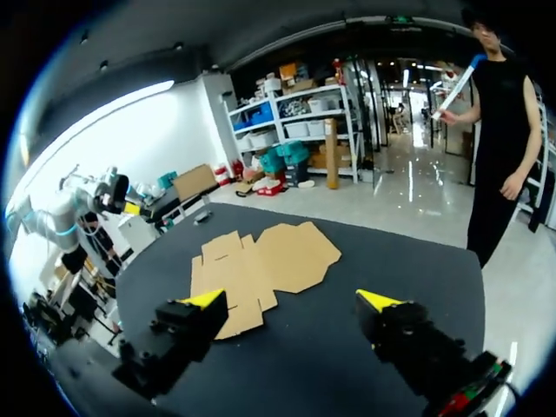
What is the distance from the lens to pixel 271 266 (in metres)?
0.446

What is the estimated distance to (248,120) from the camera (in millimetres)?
3154

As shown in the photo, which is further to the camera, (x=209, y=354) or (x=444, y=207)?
(x=444, y=207)

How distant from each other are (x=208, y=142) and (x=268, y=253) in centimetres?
355.1

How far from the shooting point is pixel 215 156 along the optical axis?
338.3 cm

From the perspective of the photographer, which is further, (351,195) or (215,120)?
(215,120)

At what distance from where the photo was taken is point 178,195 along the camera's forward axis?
124.3 cm

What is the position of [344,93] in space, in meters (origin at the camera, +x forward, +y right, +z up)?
(1.765, 0.660, 1.609)

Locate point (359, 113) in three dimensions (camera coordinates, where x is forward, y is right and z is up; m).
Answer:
(2.176, 0.995, 1.606)

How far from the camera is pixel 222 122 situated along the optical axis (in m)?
3.067

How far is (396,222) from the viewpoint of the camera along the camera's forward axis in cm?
155.6

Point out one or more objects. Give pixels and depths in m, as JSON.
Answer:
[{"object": "box", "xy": [261, 255], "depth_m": 0.485}]

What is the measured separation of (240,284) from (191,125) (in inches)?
141.05

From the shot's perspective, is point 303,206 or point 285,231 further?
point 303,206

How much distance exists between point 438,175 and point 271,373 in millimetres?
3228

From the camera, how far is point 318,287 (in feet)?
1.189

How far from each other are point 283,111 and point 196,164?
1.936 m

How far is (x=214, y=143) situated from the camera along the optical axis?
3.241 meters
